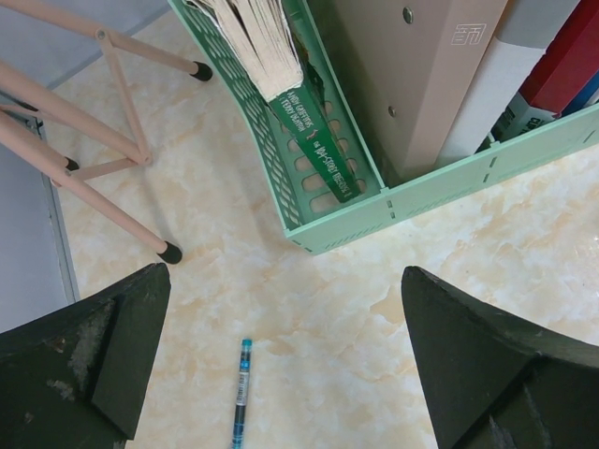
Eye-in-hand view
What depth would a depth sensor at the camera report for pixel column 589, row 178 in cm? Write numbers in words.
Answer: Thirty-four centimetres.
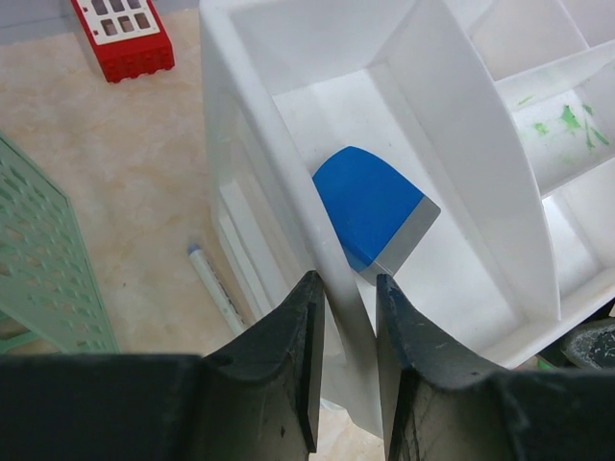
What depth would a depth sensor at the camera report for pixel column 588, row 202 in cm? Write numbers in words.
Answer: Twenty-two centimetres.
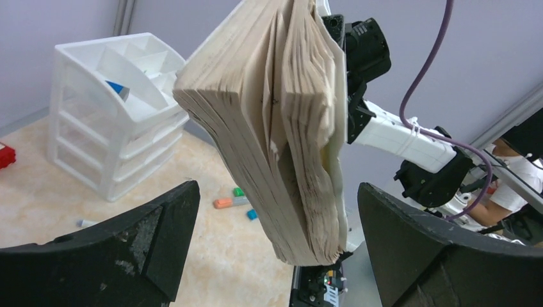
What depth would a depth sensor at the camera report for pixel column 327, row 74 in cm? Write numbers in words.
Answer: Eleven centimetres.
